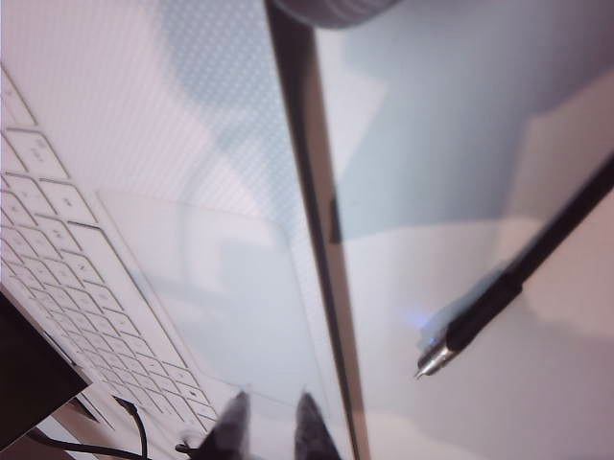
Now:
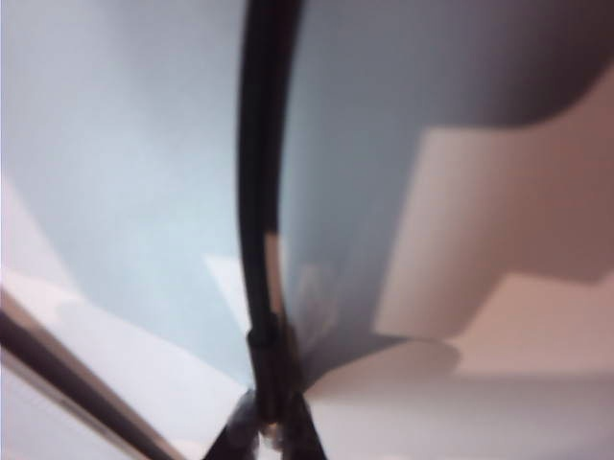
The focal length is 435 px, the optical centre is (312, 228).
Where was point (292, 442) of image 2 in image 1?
on the gripper
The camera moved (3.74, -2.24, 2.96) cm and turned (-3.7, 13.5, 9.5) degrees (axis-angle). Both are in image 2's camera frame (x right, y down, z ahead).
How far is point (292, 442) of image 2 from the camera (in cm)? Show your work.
In image 1: it moves with the camera, so can't triangulate
Estimated depth ≈ 7.9 cm
